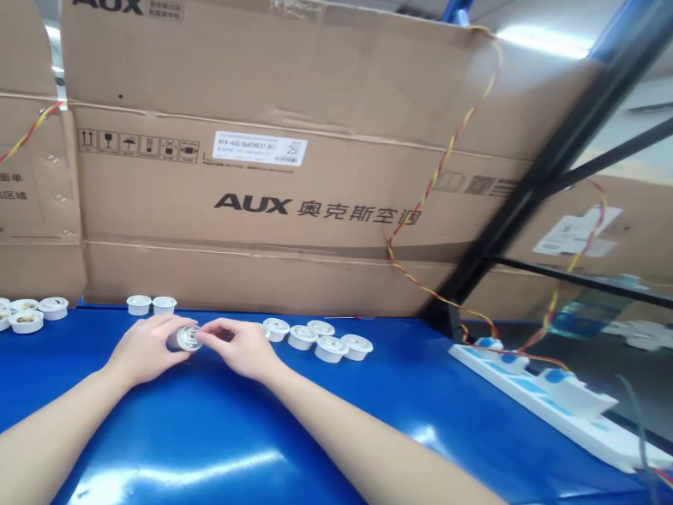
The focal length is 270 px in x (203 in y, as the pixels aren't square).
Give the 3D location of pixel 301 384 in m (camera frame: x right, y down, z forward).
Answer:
(-0.034, 0.203, 0.327)

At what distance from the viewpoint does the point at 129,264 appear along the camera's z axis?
1.342 ft

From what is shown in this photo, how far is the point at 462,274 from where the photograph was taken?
793 mm

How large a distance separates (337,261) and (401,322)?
0.292 metres

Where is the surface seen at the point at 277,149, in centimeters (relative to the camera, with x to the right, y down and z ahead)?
(-8.6, -21.4, 44.9)

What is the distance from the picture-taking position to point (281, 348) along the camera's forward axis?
0.542 m

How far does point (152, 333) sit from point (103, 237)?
0.271m

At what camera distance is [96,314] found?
1.262 ft

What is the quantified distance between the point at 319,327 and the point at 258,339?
8.43 inches

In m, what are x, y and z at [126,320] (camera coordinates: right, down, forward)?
(-0.378, 0.176, 0.415)

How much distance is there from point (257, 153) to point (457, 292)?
614 mm

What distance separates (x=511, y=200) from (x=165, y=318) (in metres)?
0.698

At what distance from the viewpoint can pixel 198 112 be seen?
0.367 metres

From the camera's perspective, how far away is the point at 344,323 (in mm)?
696

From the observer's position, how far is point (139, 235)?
401 mm

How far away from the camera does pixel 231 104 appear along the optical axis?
15.26 inches

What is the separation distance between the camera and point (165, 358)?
28.7cm

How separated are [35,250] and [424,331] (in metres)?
0.872
